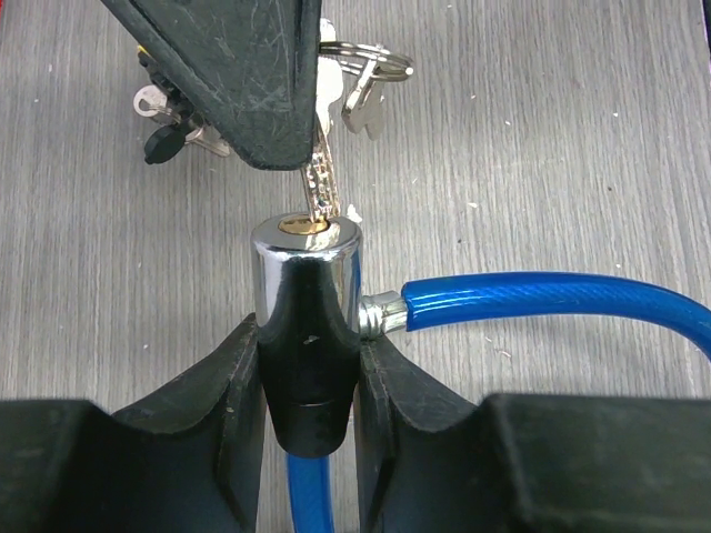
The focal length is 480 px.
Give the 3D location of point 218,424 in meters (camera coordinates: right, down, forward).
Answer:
(-0.021, 0.024, 0.070)

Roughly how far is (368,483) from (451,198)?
19.3cm

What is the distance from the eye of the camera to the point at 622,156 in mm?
262

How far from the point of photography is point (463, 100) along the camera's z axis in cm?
26.8

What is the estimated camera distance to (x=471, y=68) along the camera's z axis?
0.888 ft

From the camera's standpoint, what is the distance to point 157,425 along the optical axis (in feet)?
0.218

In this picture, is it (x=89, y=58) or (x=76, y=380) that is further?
(x=89, y=58)

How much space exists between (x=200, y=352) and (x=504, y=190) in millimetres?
182

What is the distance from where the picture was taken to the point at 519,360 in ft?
0.808

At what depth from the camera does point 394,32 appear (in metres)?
0.274

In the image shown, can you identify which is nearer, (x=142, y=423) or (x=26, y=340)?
(x=142, y=423)

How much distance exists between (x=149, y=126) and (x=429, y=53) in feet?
0.539

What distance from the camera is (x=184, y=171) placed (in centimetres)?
26.3

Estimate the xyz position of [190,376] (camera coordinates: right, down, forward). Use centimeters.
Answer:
(-3.3, 2.2, 9.3)

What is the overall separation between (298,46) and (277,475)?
212 mm

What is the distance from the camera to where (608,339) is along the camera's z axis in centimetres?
24.8

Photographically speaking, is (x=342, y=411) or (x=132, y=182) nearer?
(x=342, y=411)
